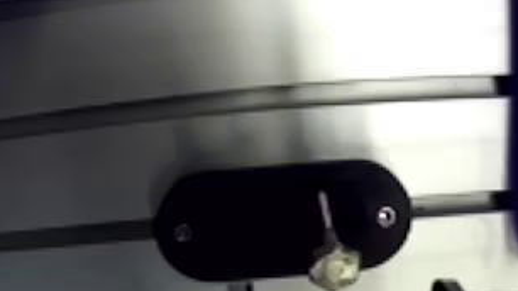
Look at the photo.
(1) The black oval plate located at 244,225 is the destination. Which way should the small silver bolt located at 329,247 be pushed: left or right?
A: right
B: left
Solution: B: left
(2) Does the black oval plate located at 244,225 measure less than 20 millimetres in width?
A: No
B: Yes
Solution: A: No
